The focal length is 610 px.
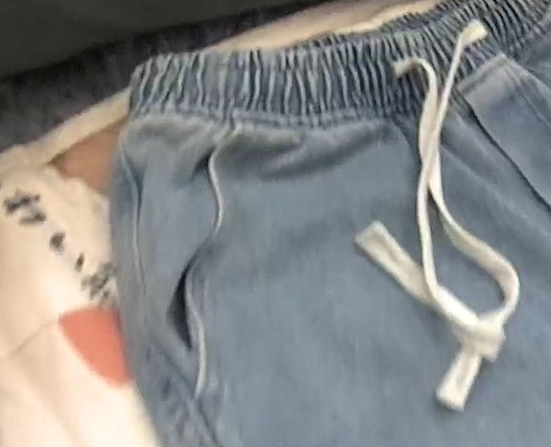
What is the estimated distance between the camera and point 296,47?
0.326m

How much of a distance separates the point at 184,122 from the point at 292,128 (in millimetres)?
56

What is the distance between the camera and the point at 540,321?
0.287 metres

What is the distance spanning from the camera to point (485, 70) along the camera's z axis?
1.121ft

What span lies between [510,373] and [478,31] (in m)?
0.209

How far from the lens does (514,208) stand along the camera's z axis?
31.4 cm

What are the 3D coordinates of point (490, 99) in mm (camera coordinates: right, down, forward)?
(125, -78, 340)

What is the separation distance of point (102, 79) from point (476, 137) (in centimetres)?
22.1

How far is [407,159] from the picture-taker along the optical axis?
0.319 meters

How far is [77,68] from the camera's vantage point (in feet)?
1.141

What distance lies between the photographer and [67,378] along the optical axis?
0.241 meters

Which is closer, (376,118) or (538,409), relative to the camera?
(538,409)

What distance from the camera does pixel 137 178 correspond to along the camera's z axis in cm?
27.6

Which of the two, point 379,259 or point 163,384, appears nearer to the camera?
point 163,384

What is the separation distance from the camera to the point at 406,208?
12.03 inches

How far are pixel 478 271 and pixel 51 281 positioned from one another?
0.208m

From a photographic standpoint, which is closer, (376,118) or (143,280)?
(143,280)

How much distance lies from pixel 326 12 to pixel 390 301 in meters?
0.210

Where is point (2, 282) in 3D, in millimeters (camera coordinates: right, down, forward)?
(-123, 22, 254)

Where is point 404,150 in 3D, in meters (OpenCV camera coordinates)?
(0.069, -0.041, 0.321)

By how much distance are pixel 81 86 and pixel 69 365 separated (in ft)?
0.583
